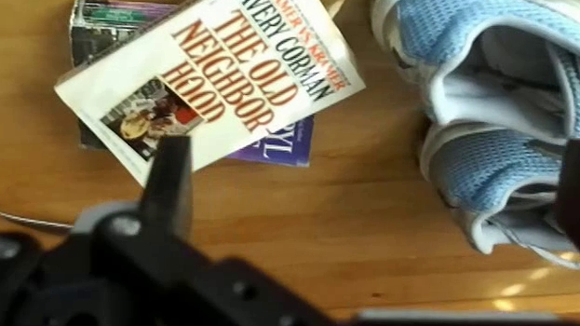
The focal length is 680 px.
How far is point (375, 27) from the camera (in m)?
0.438
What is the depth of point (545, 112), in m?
0.422
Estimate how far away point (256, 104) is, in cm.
45.2
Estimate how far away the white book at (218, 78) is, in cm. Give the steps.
True size ≈ 17.9 cm
Opposite edges: (106, 146), (327, 13)
Size in pixels = √((327 - 106)² + (146 - 13)²) = 258 px
Distance from the camera = focal length · true size / size in pixels = 680 · 17.9 / 258 = 47.2 cm
